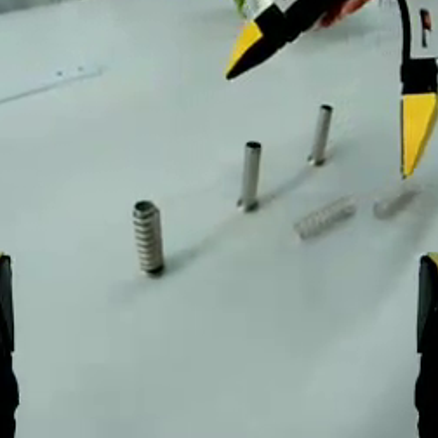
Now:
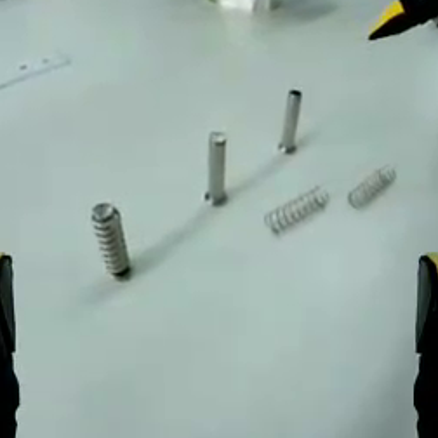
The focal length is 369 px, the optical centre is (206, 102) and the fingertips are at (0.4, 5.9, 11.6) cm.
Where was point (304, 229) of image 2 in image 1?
[331, 238]
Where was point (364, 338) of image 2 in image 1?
[381, 342]
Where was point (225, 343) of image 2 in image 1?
[251, 341]
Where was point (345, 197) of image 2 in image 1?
[371, 208]
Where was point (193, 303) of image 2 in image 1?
[223, 301]
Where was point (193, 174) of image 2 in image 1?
[226, 180]
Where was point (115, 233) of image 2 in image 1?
[154, 231]
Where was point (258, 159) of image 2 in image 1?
[288, 169]
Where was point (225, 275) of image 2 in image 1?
[254, 277]
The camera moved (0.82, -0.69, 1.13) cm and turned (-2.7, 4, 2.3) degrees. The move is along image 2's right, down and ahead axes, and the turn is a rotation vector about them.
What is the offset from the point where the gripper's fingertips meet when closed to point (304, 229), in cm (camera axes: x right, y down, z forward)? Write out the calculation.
Same point in image 1: (331, 238)
Lens distortion: too large to triangulate
Depth ~ 24.5 cm
Right of the camera ~ 7.0 cm
Down from the camera ~ 9.1 cm
Offset = (right, down, depth) - fingertips = (7.0, 9.1, 24.5) - (0.4, 5.9, 11.6) = (6.6, 3.2, 12.9) cm
Would the fingertips close on that exact spot? no
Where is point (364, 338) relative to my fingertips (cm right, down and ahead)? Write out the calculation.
Same point in image 1: (381, 342)
Lens distortion: too large to triangulate
Depth ~ 16.5 cm
Right of the camera ~ 9.1 cm
Down from the camera ~ 13.5 cm
Offset = (right, down, depth) - fingertips = (9.1, 13.5, 16.5) - (0.4, 5.9, 11.6) = (8.7, 7.6, 4.9) cm
Would the fingertips close on that exact spot? no
